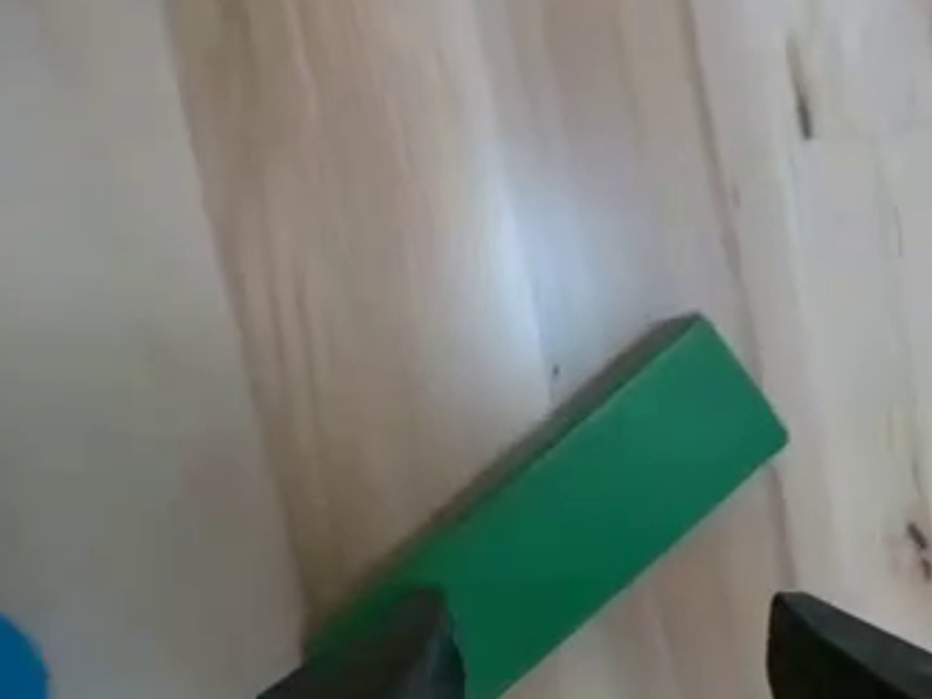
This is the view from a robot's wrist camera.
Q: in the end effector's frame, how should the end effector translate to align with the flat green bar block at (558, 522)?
left 0.7 cm, up 0.3 cm
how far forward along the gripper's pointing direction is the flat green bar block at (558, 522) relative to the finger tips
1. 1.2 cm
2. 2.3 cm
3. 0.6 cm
2
